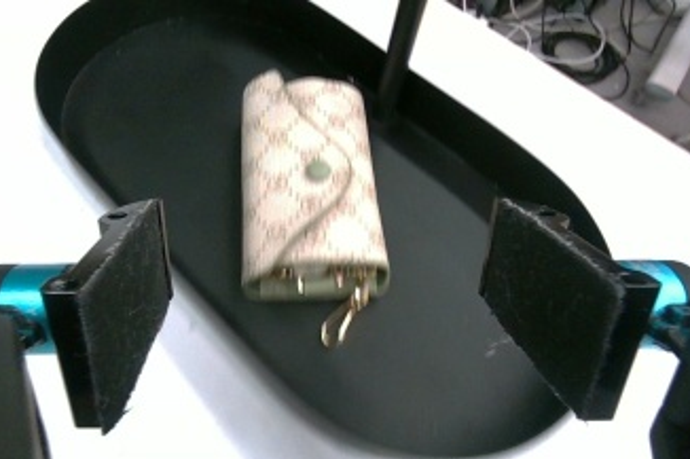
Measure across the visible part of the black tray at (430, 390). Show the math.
Actual size ≈ 14.8 cm
Edge pixels: (219, 312), (439, 92)
Size in the image = √((439 - 219)² + (312 - 92)²) = 311 px
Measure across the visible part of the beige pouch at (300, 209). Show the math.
Actual size ≈ 5.6 cm
Edge pixels: (244, 209), (377, 209)
Size in the image = 377 - 244 = 133 px
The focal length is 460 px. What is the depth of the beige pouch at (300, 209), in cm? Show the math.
Distance from the camera = focal length × actual size / size in the image = 460 × 5.6 / 133 = 19.4 cm
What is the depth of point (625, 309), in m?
0.07
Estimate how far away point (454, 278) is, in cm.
20.6
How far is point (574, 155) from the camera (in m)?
0.26
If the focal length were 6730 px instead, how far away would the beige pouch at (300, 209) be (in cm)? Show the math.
Distance from the camera = focal length × actual size / size in the image = 6730 × 5.6 / 133 = 283.4 cm
